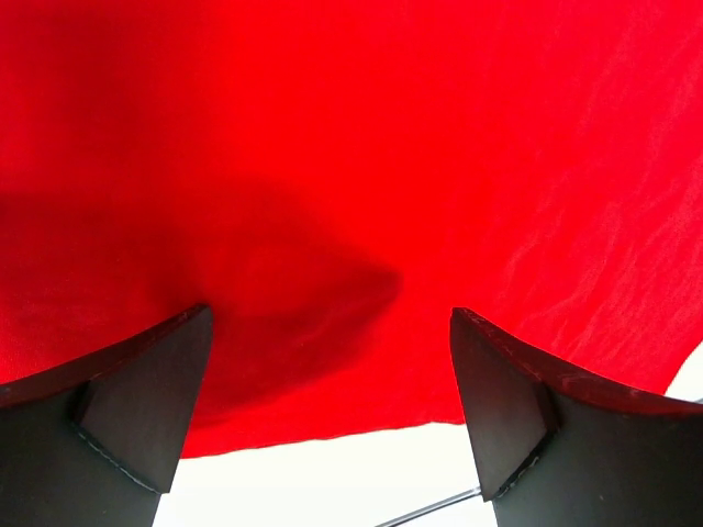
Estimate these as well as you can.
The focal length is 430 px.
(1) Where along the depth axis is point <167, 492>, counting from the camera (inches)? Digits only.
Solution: 4.6
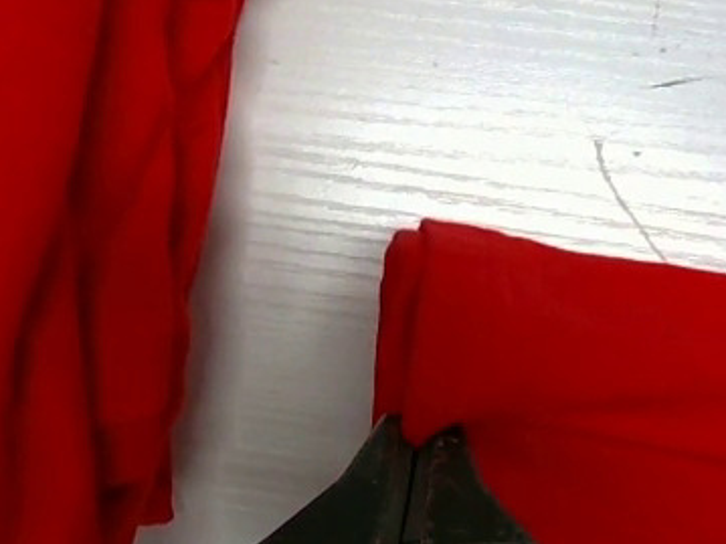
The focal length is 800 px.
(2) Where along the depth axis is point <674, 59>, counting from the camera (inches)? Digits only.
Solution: 7.8
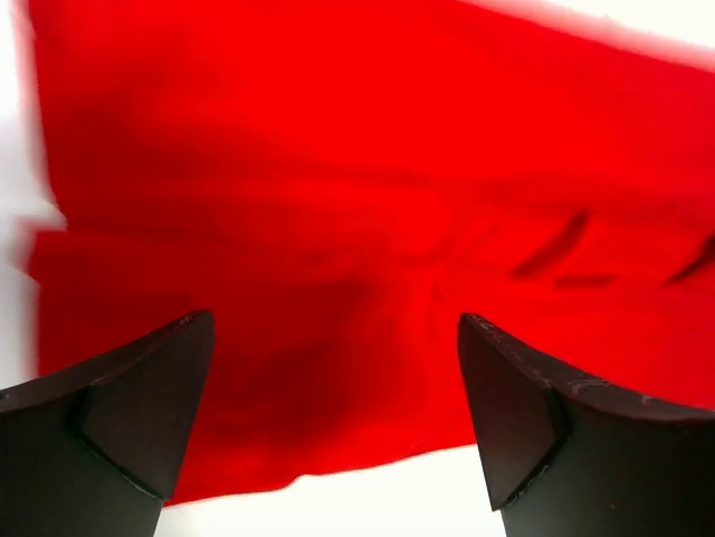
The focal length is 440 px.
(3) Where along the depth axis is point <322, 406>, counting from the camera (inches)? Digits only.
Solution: 8.7
